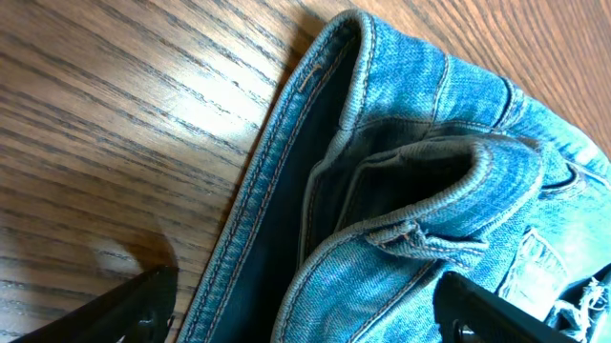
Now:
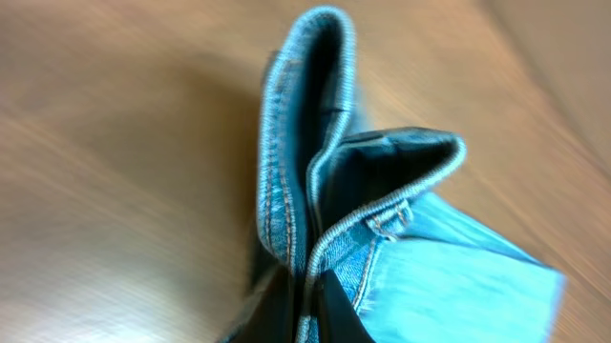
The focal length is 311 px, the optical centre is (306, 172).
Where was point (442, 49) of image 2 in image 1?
out of view
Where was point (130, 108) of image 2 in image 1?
out of view
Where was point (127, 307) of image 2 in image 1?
out of view
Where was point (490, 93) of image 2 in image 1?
out of view
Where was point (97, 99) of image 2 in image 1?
out of view
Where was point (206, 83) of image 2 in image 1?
out of view
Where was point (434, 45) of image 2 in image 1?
out of view
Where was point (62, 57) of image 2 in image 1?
out of view
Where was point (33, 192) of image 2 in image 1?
out of view
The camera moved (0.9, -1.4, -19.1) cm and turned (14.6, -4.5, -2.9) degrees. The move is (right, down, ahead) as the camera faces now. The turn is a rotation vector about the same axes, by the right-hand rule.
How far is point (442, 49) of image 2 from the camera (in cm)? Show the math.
In image 1: out of view, so can't triangulate
Depth ≈ 34.5 cm
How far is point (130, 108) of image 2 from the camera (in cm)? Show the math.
In image 1: out of view, so can't triangulate
Depth ≈ 23.5 cm
